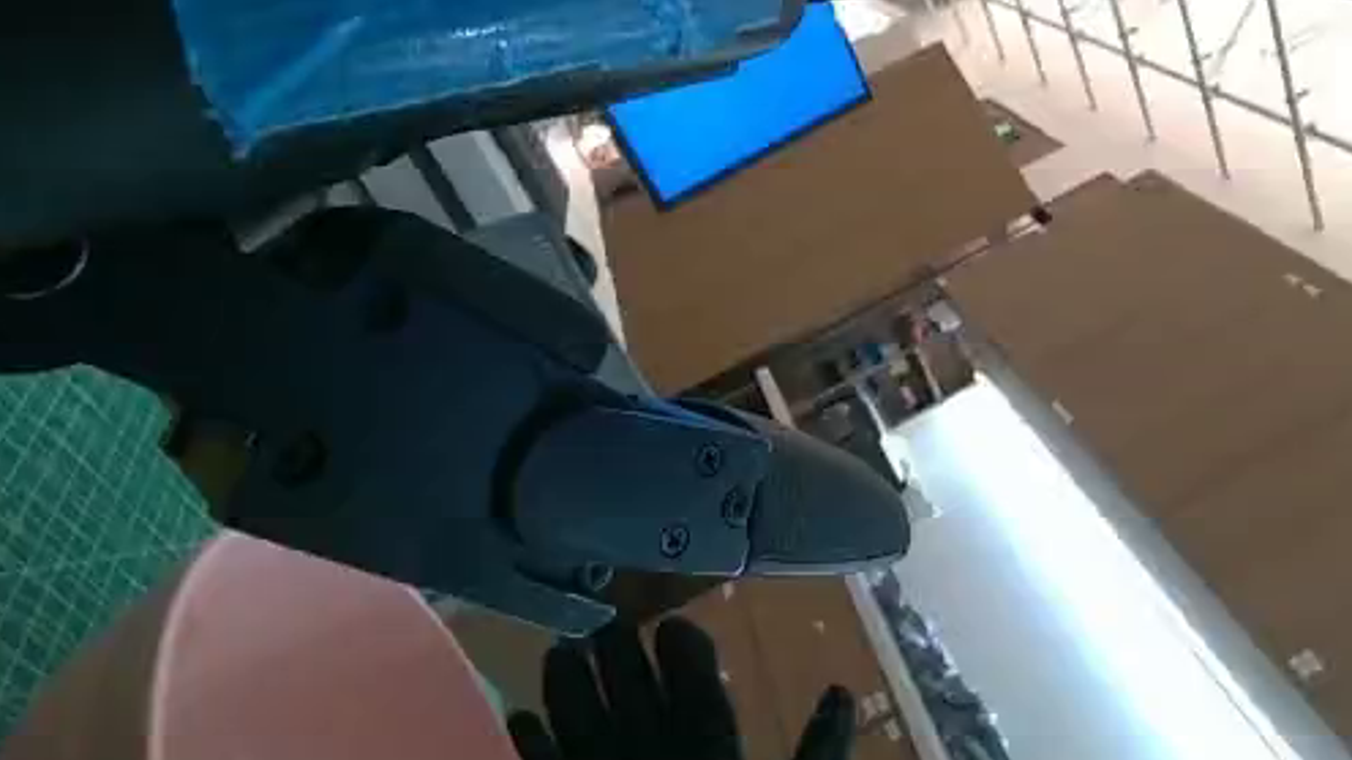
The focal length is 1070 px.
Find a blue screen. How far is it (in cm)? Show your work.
Location: (745, 104)
Opposite edges: (633, 160), (852, 49)
Size in pixels = √((852 - 633)² + (160 - 49)²) = 246 px
True size ≈ 34.5 cm
Distance from the camera = focal length × true size / size in pixels = 1070 × 34.5 / 246 = 150.1 cm
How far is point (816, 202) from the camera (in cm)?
434.1
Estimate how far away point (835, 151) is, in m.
4.401
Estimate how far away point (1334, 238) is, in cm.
350.4
